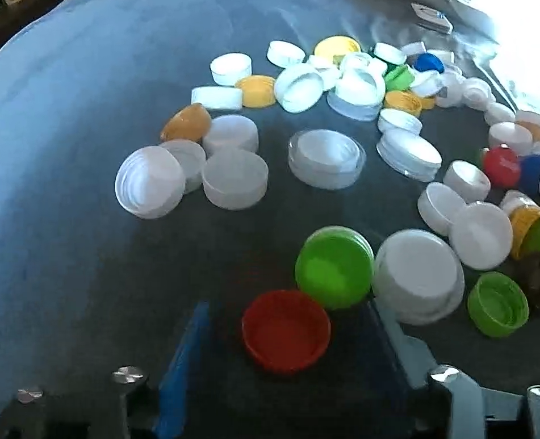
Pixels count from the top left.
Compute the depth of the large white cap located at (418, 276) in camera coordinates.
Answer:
I'd say 4.9in.
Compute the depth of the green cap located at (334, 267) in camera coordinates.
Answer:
I'd say 4.9in.
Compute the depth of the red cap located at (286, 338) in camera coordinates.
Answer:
I'd say 4.6in.
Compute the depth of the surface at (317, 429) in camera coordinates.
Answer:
I'd say 4.0in.
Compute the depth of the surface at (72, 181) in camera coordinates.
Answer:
I'd say 6.5in.
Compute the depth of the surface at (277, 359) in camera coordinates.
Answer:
I'd say 4.4in.
